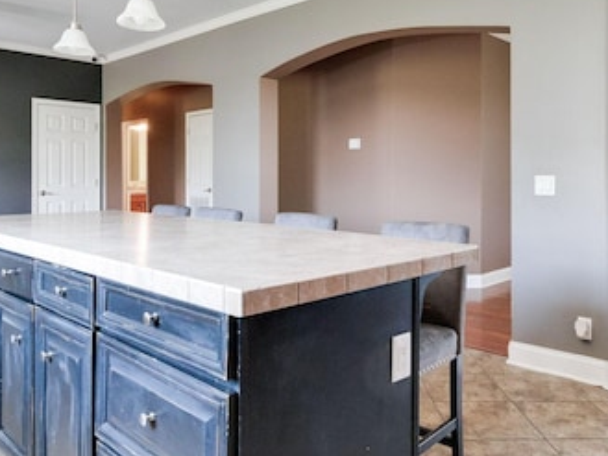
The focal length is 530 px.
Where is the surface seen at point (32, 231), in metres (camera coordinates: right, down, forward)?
(-1.09, 0.01, 2.18)

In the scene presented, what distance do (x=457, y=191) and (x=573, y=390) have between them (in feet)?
8.96

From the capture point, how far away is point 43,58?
6382mm

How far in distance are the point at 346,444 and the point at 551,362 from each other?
2181 millimetres

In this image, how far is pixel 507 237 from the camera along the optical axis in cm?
568

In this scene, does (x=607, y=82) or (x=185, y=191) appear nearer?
(x=607, y=82)

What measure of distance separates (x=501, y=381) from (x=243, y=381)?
229cm

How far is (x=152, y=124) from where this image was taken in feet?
26.9

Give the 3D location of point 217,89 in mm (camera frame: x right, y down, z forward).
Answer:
(-844, -1376, 5130)

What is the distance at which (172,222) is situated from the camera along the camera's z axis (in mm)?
2655

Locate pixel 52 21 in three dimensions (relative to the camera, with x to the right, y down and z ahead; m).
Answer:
(-2.50, -2.08, 5.24)

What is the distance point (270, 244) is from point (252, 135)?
3.13 meters

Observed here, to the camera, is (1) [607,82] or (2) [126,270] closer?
(2) [126,270]

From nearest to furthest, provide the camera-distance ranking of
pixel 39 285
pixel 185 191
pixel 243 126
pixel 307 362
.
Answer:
1. pixel 307 362
2. pixel 39 285
3. pixel 243 126
4. pixel 185 191

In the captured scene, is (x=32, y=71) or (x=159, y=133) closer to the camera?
(x=32, y=71)

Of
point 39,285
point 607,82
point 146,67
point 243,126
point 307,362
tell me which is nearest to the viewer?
point 307,362

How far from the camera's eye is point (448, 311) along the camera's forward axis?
1973 mm

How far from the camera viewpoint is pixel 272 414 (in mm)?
1173

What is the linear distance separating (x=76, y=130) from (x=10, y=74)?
944 mm

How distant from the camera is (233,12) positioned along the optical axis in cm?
482

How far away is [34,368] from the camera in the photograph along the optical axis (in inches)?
73.3

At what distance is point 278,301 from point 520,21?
8.83 ft

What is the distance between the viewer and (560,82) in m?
2.86
